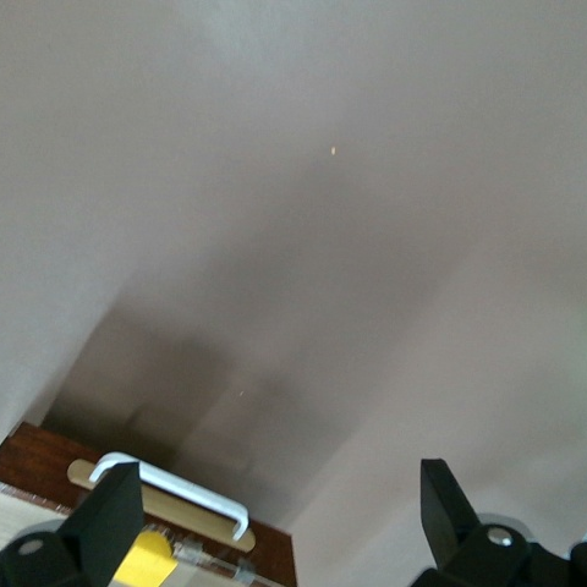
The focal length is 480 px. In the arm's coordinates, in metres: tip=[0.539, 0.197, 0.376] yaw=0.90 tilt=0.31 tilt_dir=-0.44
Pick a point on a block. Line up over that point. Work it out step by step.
Block: pixel (147, 561)
Going straight down, the gripper lands at: (273, 210)
Offset right in the picture ≈ -0.139 m
Offset up in the picture ≈ -0.311 m
Picture right, in the arm's axes = (cos(yaw), sin(yaw)) = (cos(0.90), sin(0.90)) = (0.622, 0.783)
Picture up, in the arm's axes = (-sin(yaw), cos(yaw)) = (-0.783, 0.622)
Move = offset right · picture right + offset up · picture up = -0.139 · (0.622, 0.783) + (-0.311) · (-0.783, 0.622) = (0.157, -0.302) m
New position = tip + move = (0.539, 0.197) + (0.157, -0.302) = (0.696, -0.105) m
Length of the move = √(0.157² + (-0.302)²) = 0.340 m
Already lined up (within 0.02 m)? 0.340 ≥ 0.02, so no
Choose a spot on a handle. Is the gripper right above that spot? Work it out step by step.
Handle: pixel (169, 488)
Going straight down, the gripper lands at: (273, 210)
Offset right in the picture ≈ -0.112 m
Offset up in the picture ≈ -0.237 m
Picture right, in the arm's axes = (cos(yaw), sin(yaw)) = (cos(0.90), sin(0.90)) = (0.622, 0.783)
Picture up, in the arm's axes = (-sin(yaw), cos(yaw)) = (-0.783, 0.622)
Move = offset right · picture right + offset up · picture up = -0.112 · (0.622, 0.783) + (-0.237) · (-0.783, 0.622) = (0.116, -0.235) m
New position = tip + move = (0.539, 0.197) + (0.116, -0.235) = (0.655, -0.038) m
Length of the move = √(0.116² + (-0.235)²) = 0.262 m
Lined up (within 0.02 m)? 0.262 ≥ 0.02, so no
